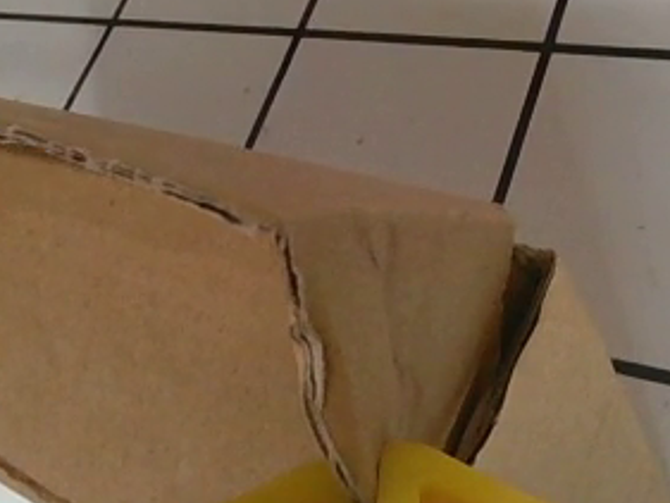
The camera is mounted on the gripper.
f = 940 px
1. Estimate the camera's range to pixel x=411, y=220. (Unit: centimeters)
9.5 centimeters
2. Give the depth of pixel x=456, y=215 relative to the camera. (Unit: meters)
0.100 meters
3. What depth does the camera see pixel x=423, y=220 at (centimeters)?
9.6 centimeters
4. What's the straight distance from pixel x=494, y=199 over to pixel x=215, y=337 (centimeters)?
17.4 centimeters
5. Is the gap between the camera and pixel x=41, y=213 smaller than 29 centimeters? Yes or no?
yes
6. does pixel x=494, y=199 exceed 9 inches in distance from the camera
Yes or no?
yes
